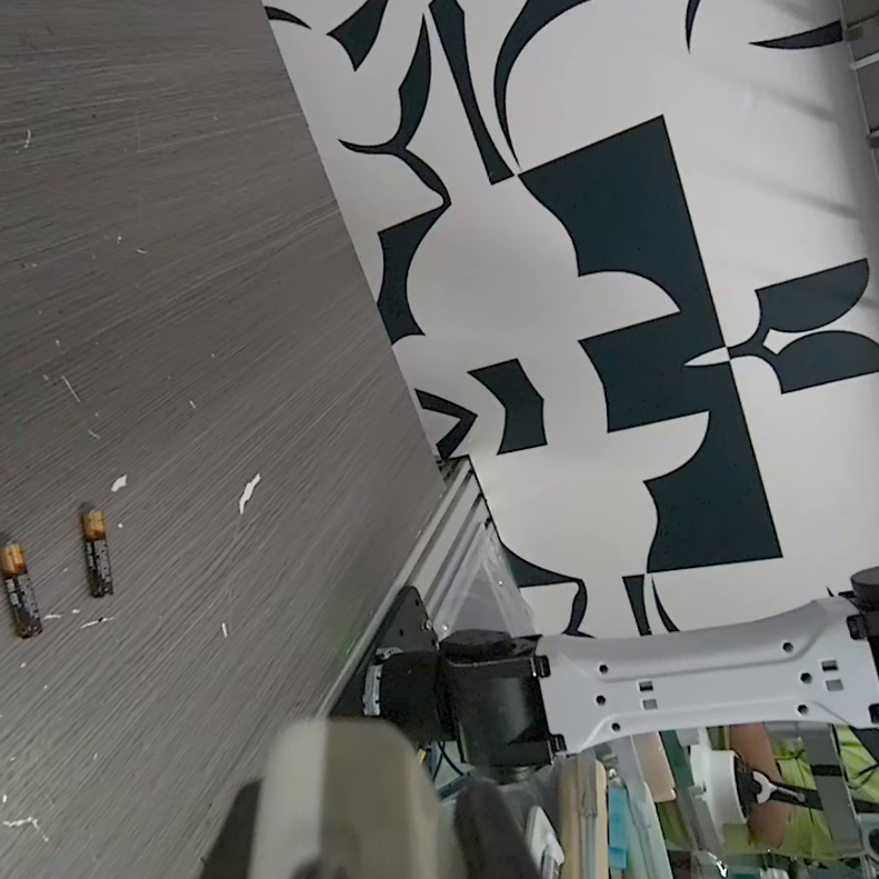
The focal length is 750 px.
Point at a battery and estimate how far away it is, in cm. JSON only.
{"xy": [7, 548], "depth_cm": 35.6}
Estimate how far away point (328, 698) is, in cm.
55.1
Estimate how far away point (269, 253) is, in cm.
60.5
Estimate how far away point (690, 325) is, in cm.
69.8
